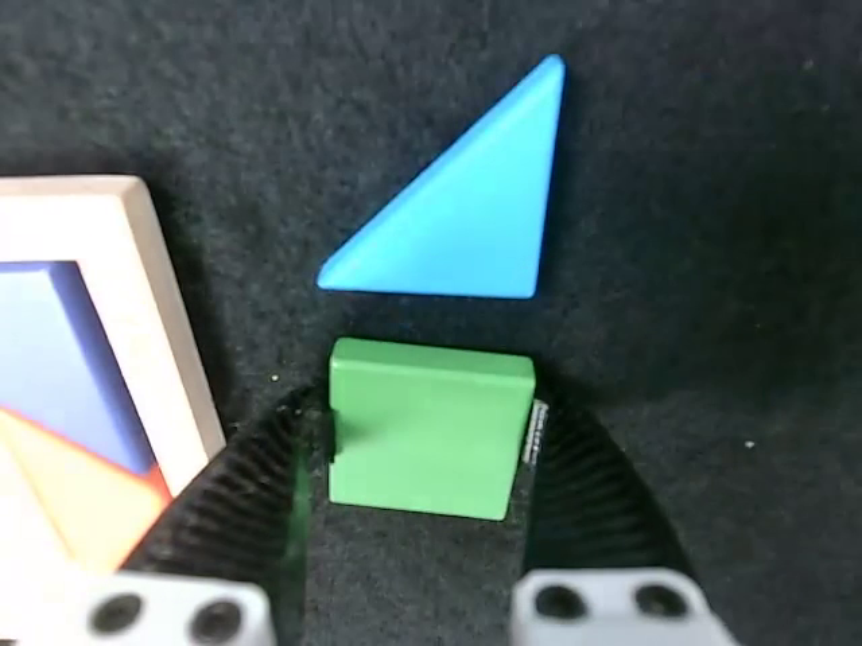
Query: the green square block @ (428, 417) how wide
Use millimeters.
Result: roughly 35 millimeters
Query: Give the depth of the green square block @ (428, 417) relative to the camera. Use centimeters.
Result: roughly 11.2 centimeters
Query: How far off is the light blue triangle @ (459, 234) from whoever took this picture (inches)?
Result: roughly 3.7 inches
